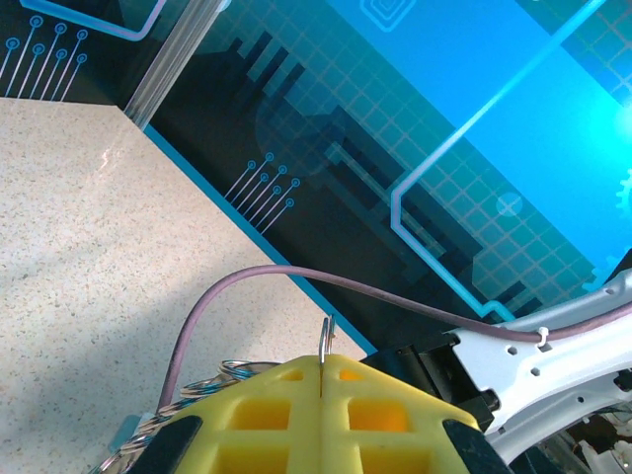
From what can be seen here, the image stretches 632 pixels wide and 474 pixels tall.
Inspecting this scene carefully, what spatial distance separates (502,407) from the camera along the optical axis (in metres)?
0.244

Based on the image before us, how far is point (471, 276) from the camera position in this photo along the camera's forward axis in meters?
0.723

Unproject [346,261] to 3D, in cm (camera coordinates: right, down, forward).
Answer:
(6.1, 5.0, 78.2)

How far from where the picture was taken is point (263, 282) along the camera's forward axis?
67.9cm

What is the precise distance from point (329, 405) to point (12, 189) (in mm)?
537

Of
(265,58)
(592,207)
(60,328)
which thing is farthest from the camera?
(265,58)

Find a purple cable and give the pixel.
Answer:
[298, 272]

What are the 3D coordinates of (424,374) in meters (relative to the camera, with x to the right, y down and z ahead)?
(0.073, 0.094, 0.260)

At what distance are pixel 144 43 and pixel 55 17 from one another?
17.8cm

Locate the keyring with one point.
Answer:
(325, 339)

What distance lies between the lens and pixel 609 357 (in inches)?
10.44

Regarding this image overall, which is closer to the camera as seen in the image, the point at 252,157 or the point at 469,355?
the point at 469,355

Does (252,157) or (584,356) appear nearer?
(584,356)

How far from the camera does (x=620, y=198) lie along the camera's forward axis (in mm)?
624

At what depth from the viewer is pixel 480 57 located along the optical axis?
62.4 cm

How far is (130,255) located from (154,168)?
24.1cm

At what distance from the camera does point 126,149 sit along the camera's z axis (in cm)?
67.8

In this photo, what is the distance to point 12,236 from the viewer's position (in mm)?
411

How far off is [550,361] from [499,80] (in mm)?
518
